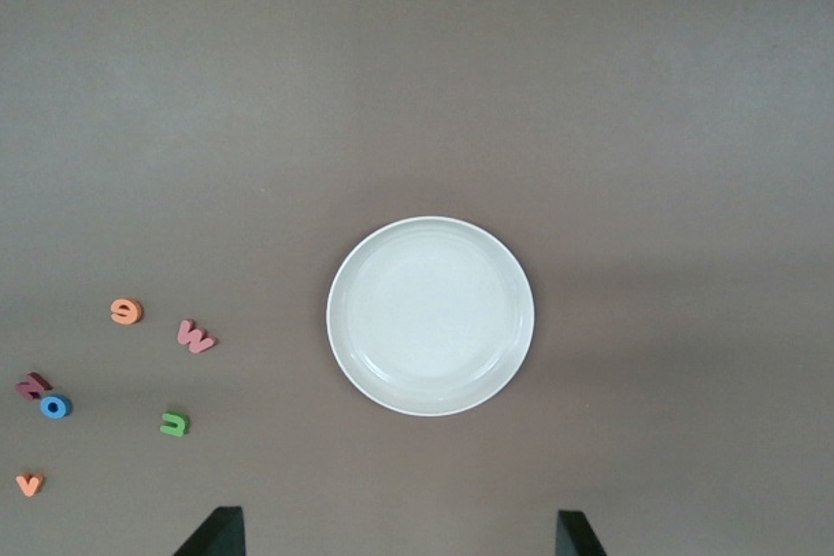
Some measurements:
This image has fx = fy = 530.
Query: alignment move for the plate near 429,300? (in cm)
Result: 0.3 cm right, 4.6 cm up
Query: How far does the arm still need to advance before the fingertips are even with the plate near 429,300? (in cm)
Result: around 36.6 cm
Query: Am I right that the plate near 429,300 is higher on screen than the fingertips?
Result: yes
